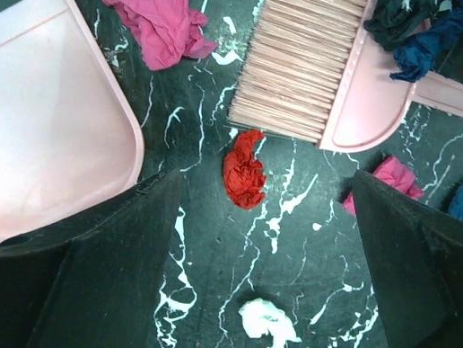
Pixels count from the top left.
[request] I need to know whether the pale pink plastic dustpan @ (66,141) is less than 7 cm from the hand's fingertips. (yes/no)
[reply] no
